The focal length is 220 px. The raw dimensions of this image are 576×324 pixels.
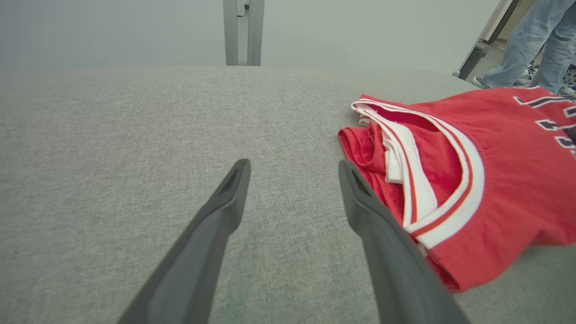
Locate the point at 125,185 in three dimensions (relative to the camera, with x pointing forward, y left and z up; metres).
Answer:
(0.143, 0.109, -0.021)

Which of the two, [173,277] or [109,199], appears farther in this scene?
[109,199]

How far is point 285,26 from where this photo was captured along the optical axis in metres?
0.58

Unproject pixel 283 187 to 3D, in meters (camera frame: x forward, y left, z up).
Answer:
(0.160, 0.004, -0.025)

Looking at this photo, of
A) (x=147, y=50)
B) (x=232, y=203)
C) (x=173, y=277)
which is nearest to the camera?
(x=173, y=277)

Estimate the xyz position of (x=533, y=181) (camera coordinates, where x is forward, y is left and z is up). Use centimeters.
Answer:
(15.2, -18.0, -2.1)

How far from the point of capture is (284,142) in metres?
0.20

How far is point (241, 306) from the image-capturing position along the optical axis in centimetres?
10.7

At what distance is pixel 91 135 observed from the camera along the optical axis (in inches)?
6.75

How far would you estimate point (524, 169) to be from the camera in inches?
6.16

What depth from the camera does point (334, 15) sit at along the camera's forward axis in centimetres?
61.0

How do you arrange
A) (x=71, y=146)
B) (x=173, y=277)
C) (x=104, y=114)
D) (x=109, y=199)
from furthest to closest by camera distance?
(x=104, y=114)
(x=71, y=146)
(x=109, y=199)
(x=173, y=277)

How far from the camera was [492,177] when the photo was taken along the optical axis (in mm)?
159

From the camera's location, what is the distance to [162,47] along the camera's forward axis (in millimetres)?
513

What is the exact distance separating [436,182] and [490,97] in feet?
0.37

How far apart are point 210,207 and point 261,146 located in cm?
11.6

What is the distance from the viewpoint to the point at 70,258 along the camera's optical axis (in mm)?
108

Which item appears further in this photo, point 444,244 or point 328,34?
point 328,34

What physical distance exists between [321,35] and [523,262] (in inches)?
25.66

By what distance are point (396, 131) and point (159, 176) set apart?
19.7cm

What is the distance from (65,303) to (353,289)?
0.471 ft

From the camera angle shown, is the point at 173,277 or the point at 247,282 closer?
the point at 173,277

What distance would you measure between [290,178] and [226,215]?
0.09 meters
